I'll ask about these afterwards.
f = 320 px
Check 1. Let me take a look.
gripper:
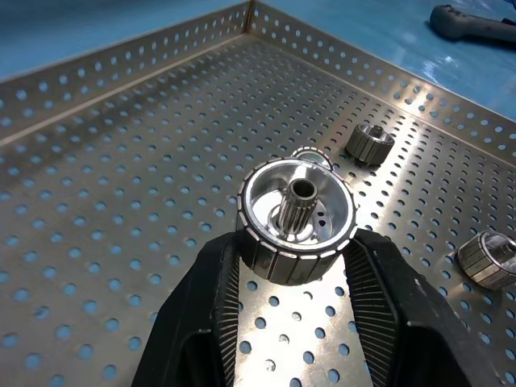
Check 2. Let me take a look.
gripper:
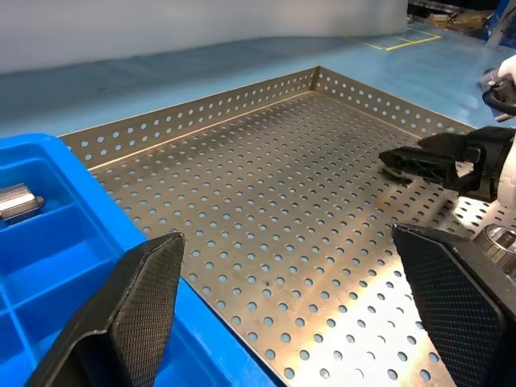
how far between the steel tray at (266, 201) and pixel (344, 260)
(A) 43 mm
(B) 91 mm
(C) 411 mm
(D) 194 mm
B
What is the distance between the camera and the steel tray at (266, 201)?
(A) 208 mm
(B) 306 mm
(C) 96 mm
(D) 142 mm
B
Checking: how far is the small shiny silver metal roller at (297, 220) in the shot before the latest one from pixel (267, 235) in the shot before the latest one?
10 mm
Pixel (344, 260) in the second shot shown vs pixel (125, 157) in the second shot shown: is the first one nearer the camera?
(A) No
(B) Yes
B
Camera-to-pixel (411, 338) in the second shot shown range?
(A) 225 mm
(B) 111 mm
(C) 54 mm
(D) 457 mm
A
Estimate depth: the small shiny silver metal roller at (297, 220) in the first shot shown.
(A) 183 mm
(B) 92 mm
B
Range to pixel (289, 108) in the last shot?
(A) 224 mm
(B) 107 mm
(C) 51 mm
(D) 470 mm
D
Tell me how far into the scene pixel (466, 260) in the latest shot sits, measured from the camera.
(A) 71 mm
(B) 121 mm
A
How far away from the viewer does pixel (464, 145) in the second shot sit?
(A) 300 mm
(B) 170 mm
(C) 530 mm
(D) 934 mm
A
